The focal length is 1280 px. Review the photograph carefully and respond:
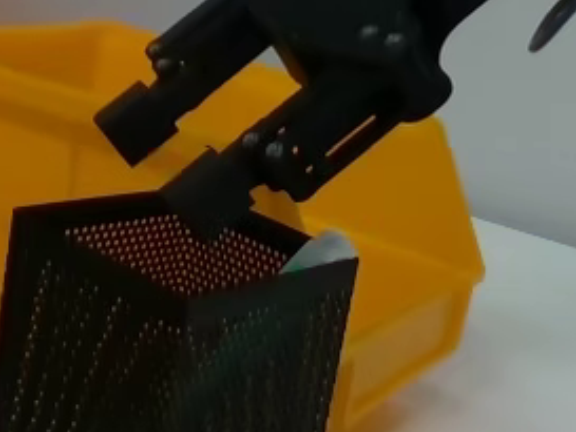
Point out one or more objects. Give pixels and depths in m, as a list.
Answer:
- pen holder (155,420): 0.340 m

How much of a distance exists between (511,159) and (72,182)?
1.522 ft

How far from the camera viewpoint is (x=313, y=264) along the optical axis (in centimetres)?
36.7

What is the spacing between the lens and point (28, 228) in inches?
14.28

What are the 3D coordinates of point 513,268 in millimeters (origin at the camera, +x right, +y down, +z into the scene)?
(137, 33, 776)

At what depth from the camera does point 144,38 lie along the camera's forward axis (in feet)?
2.029

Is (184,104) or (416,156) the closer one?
(184,104)

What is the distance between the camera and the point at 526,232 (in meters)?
0.893

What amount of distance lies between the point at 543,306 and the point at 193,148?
328mm

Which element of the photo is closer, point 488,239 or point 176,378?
point 176,378

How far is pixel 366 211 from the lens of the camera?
56.5 cm

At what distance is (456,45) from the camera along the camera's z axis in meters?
0.886

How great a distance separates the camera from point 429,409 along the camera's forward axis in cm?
55.6

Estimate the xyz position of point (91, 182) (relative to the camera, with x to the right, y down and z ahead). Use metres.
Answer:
(-0.072, -0.013, 0.482)

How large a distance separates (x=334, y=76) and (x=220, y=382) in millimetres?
86

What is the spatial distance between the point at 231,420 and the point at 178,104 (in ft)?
0.297

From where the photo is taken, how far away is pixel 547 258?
0.808 metres

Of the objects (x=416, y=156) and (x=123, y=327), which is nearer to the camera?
(x=123, y=327)
